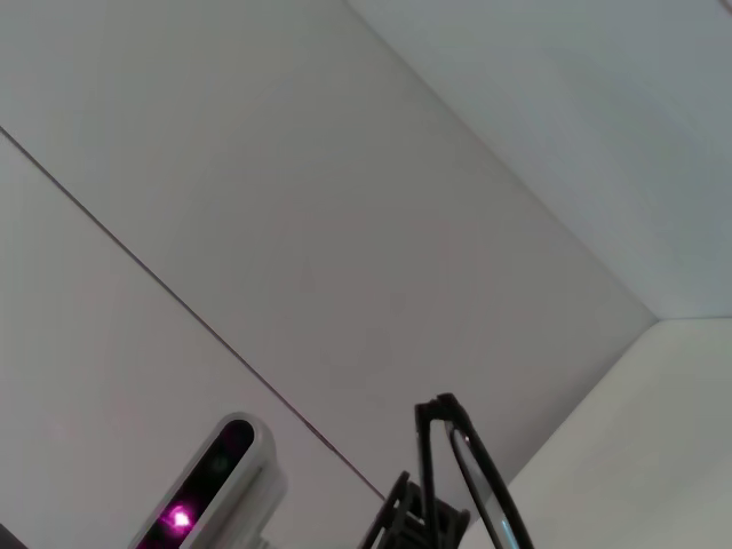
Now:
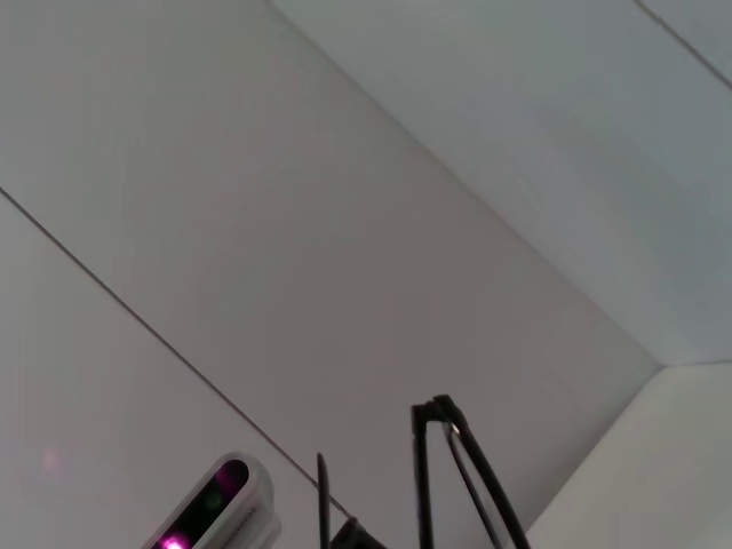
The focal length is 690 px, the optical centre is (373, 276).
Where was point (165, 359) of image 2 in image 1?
[159, 298]
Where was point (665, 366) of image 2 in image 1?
[661, 319]
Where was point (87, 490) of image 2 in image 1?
[80, 424]
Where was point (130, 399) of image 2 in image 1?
[124, 337]
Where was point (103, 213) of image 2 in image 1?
[95, 146]
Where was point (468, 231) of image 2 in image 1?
[470, 177]
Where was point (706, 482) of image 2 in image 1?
[698, 436]
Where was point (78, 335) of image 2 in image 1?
[70, 271]
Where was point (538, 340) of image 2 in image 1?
[535, 290]
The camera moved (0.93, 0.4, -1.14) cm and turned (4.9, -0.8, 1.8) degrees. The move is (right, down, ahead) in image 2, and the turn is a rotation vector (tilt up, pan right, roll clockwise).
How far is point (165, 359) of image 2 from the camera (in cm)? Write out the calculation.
Same point in image 1: (159, 298)
Lens distortion: small
Without the rotation = (159, 298) rotated by (-4.9, 0.8, -1.8) degrees = (170, 364)
Shift in x = 170 − 165 = 5 px, too small to triangulate
Depth ≈ 84.9 cm
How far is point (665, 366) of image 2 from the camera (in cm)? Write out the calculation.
Same point in image 1: (661, 319)
Lens distortion: small
Without the rotation = (661, 319) rotated by (-4.9, 0.8, -1.8) degrees = (677, 370)
Shift in x = 677 − 665 = 12 px
Pixels from centre = 677 − 373 = 304 px
Depth = (focal length × move right − pixels from centre × move ahead) / shift = (690 × 0.93 − 304 × (-1.14)) / 12 = (641.7 − (-346.56)) / 12 = 988.26 / 12 = 82.4 cm
